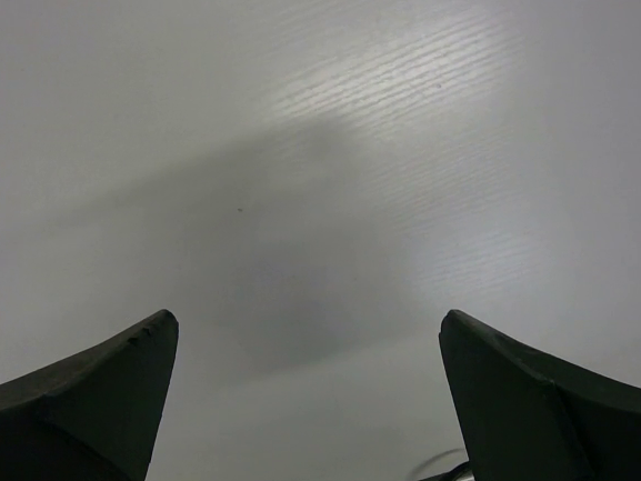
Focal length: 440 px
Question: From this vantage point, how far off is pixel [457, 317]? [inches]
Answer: ~5.2 inches

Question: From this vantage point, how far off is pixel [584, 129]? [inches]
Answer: ~10.3 inches

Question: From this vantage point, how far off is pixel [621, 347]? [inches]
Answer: ~11.6 inches

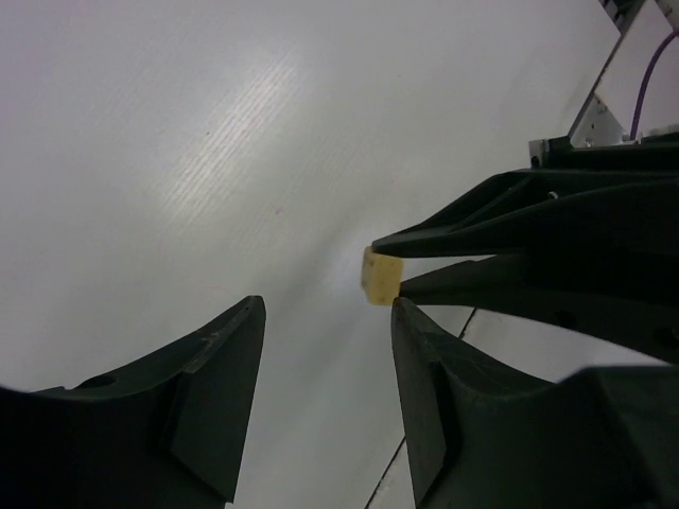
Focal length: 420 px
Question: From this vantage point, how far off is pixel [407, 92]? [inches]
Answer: ~17.7 inches

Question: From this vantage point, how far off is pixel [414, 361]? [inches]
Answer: ~3.9 inches

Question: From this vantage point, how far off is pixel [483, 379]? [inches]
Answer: ~2.9 inches

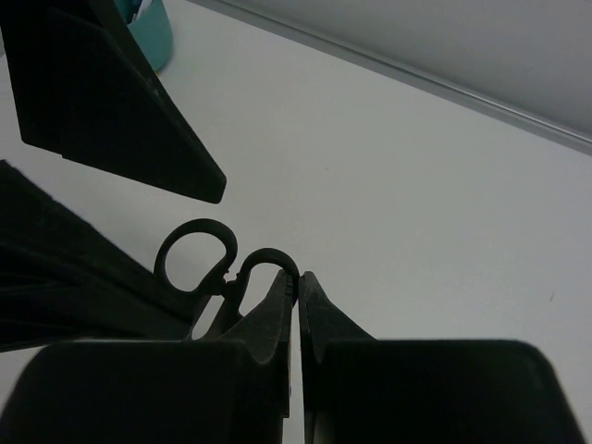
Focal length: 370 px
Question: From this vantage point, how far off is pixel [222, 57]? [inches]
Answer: ~21.4 inches

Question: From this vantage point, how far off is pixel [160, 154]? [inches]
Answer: ~5.3 inches

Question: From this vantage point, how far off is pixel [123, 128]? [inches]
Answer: ~5.0 inches

